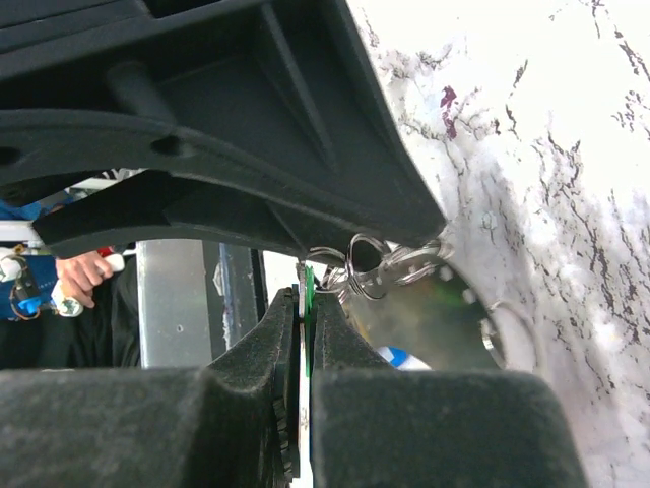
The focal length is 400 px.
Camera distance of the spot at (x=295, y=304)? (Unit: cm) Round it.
approximately 12 cm
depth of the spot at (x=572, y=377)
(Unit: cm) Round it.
approximately 14 cm
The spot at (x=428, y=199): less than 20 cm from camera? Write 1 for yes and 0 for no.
1
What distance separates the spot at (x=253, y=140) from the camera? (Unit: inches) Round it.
approximately 4 in
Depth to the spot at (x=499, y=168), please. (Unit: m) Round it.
approximately 0.16 m
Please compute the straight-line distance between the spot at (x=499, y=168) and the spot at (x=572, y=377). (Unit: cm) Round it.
approximately 8 cm
